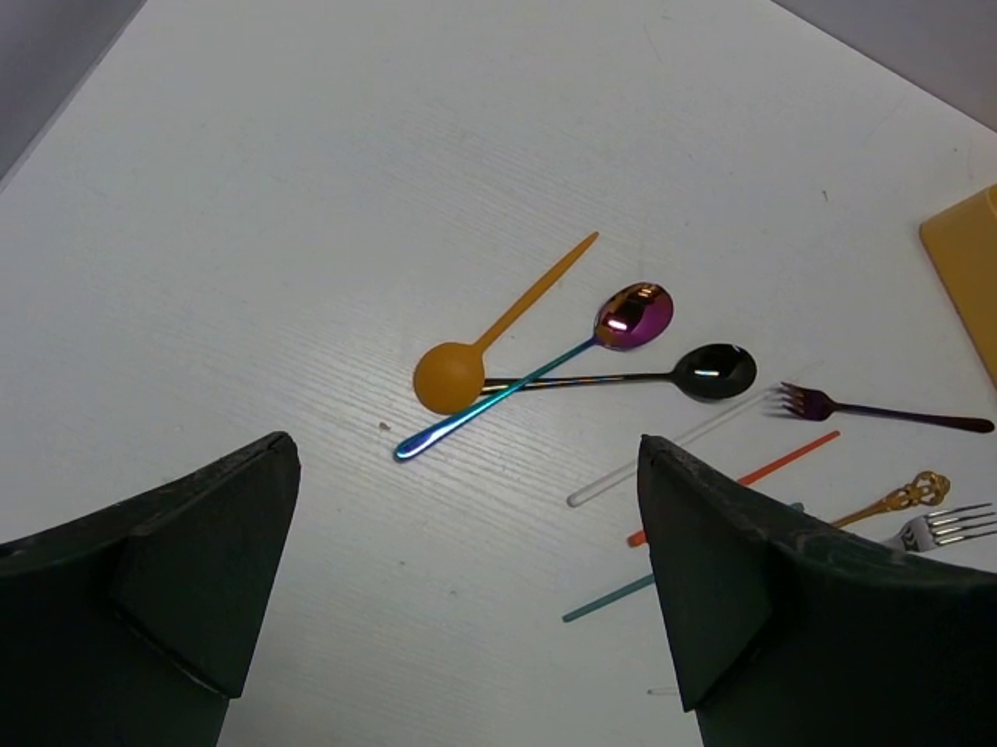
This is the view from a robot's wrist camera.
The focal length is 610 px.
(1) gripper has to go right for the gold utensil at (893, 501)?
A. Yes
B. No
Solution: A
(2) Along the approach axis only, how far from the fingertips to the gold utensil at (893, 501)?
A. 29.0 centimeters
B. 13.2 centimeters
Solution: B
